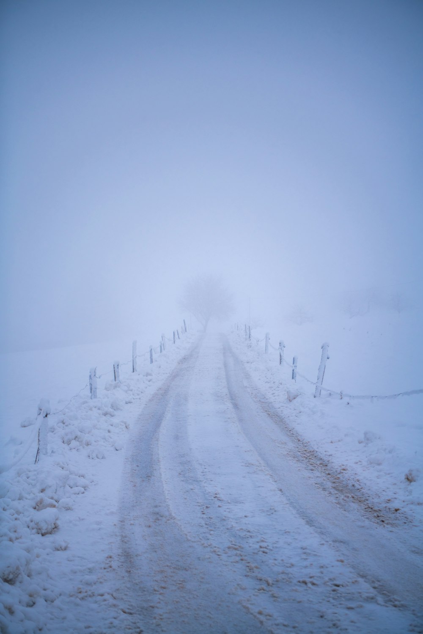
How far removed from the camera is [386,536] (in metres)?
4.20

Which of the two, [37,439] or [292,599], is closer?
[292,599]

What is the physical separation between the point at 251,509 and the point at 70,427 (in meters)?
5.15

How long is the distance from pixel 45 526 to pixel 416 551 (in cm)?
548

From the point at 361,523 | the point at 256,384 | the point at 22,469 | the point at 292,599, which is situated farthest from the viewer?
the point at 256,384

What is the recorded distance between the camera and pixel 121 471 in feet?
20.2

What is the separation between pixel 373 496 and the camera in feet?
16.9

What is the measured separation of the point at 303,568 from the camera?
11.8ft

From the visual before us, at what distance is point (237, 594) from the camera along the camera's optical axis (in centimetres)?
324

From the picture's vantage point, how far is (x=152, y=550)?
395 cm

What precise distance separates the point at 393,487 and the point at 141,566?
4765 mm

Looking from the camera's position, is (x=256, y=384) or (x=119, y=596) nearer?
(x=119, y=596)

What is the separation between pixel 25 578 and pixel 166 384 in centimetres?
954

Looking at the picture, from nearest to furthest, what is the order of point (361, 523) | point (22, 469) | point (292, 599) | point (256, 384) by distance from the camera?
point (292, 599) < point (361, 523) < point (22, 469) < point (256, 384)

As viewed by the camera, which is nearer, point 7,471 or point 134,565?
point 134,565

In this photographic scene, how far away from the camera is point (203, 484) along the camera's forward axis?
5.54 metres

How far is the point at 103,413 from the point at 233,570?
6500 millimetres

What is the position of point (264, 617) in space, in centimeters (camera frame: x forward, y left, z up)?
(296, -57, -325)

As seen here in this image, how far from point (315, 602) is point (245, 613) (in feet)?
2.72

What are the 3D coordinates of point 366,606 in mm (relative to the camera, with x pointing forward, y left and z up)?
(3088, -1737, -3258)

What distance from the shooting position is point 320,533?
13.9 ft

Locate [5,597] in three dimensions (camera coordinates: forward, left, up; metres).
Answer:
(2.94, 2.21, -3.00)

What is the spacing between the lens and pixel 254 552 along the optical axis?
3.87 metres
